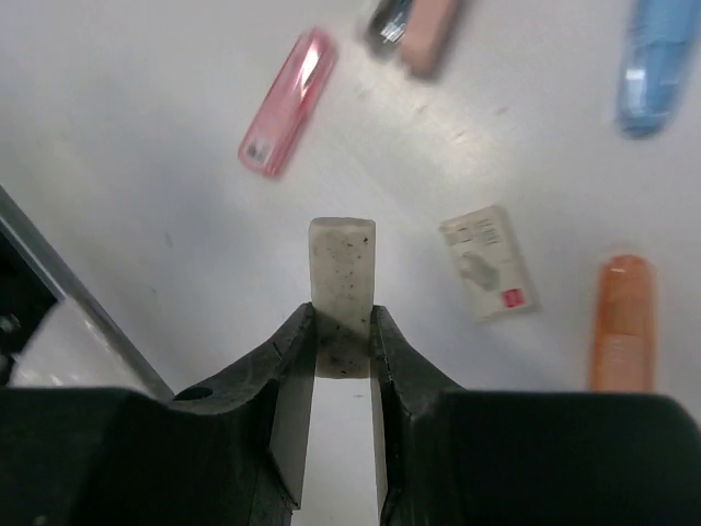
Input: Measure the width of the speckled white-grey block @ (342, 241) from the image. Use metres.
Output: 0.019 metres
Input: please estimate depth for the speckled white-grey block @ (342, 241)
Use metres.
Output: 0.129 metres
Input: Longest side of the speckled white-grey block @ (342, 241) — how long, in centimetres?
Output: 5.3 centimetres
